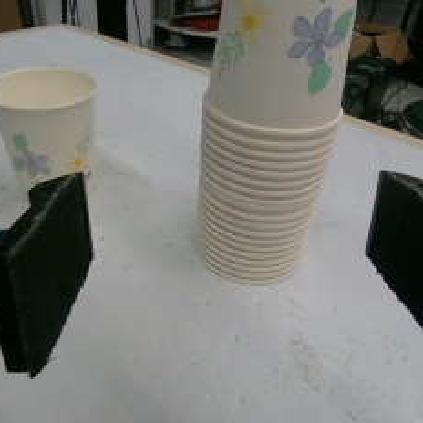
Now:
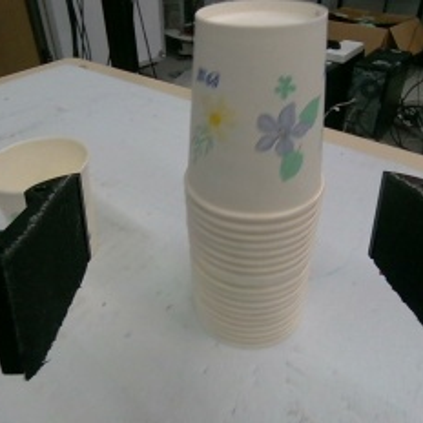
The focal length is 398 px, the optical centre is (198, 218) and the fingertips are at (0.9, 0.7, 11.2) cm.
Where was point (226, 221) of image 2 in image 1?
[247, 136]
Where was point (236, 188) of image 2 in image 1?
[261, 99]
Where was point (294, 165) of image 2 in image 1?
[322, 78]
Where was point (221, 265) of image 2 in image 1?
[234, 187]
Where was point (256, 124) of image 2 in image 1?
[291, 28]
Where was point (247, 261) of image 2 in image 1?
[261, 183]
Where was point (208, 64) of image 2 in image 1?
out of view
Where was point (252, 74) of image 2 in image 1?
out of view
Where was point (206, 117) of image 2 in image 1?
[240, 21]
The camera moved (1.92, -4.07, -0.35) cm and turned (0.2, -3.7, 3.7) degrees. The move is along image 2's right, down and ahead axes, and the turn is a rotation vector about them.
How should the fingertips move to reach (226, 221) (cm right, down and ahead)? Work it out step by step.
Same point in image 1: (247, 136)
Lens distortion: small
With the camera's turn undone = (247, 136) rotated by (-0.2, 3.7, -3.7) degrees = (268, 133)
Disparity in y = 133 - 221 = -88 px
Pixels from centre = 133 - 218 = -85 px
Depth = (focal length × move down - pixels from centre × move ahead) / disparity = (398 × (-4.07) - (-85) × (-0.35)) / (-88) = (-1619.86 - 29.75) / (-88) = -1649.61 / (-88) = 18.7 cm
Right of the camera = (x - centre x) × depth / focal length = (226 - 198) × 18.7 / 398 = 1.3 cm
Down from the camera = (y - centre y) × depth / focal length = (221 - 218) × 18.7 / 398 = 0.1 cm
Offset = (right, down, depth) - fingertips = (1.3, 0.1, 18.7) - (0.9, 0.7, 11.2) = (0.4, -0.6, 7.5) cm
If I closed now, would that point be between the fingertips? no
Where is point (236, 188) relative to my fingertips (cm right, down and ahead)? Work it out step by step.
Same point in image 1: (261, 99)
Lens distortion: small
With the camera's turn undone = (261, 99) rotated by (-0.2, 3.7, -3.7) degrees = (280, 94)
Disparity in y = 94 - 188 = -94 px
Pixels from centre = 94 - 218 = -124 px
Depth = (focal length × move down - pixels from centre × move ahead) / disparity = (398 × (-4.07) - (-124) × (-0.35)) / (-94) = (-1619.86 - 43.4) / (-94) = -1663.26 / (-94) = 17.7 cm
Right of the camera = (x - centre x) × depth / focal length = (236 - 198) × 17.7 / 398 = 1.7 cm
Down from the camera = (y - centre y) × depth / focal length = (188 - 218) × 17.7 / 398 = -1.3 cm
Offset = (right, down, depth) - fingertips = (1.7, -1.3, 17.7) - (0.9, 0.7, 11.2) = (0.8, -2.0, 6.5) cm
If I closed now, would that point be between the fingertips? no
